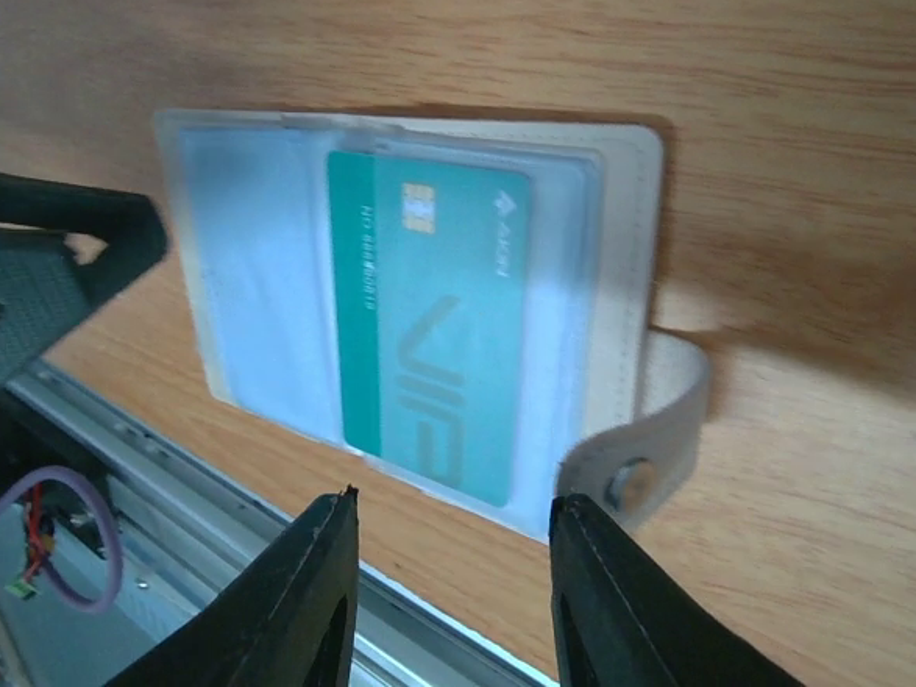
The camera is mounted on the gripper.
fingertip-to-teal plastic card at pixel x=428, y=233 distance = 7.2 cm
